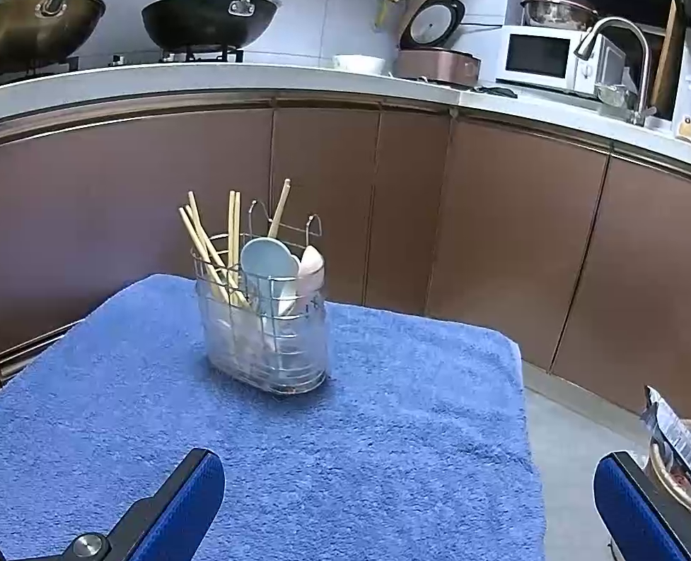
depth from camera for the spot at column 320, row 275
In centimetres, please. 39.4 cm
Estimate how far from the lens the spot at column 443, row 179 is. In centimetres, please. 122.1 cm
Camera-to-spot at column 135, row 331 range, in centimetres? 53.5 cm
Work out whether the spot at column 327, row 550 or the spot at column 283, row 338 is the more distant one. The spot at column 283, row 338
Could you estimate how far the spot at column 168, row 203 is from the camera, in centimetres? 67.1 cm
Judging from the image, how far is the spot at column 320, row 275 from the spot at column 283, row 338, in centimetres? 6.8 cm
